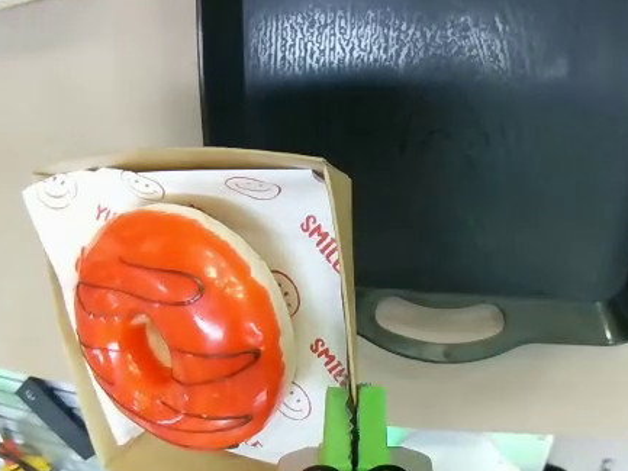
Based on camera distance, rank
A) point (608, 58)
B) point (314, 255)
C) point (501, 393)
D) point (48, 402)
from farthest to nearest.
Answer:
point (48, 402) > point (501, 393) > point (608, 58) > point (314, 255)

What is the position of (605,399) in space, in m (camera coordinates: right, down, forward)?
(0.226, 0.124, 0.350)

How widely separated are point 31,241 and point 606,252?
427 mm

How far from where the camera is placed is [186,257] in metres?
0.142

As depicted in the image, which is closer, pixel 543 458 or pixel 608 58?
pixel 608 58

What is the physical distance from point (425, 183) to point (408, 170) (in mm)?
13

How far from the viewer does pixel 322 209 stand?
0.464 ft

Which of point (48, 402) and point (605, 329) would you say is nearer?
point (605, 329)

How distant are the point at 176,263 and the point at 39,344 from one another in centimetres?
37.1

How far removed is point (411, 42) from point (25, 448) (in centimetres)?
83.8

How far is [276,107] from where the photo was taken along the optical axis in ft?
1.006

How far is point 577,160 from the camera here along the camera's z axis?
28.5 centimetres

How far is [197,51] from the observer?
0.278 metres

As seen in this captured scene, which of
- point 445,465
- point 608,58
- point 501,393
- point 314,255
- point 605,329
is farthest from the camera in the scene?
point 445,465

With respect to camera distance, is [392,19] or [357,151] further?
[357,151]

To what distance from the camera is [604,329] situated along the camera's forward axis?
0.308 m

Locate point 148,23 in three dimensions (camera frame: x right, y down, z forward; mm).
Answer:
(-105, -134, 304)

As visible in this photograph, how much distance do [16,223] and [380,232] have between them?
0.952ft

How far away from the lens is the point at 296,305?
152mm

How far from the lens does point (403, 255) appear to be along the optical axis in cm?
33.0

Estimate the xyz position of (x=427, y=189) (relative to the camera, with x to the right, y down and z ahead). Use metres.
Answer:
(0.067, -0.028, 0.310)

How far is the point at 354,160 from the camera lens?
1.020 feet

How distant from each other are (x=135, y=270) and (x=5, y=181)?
302mm
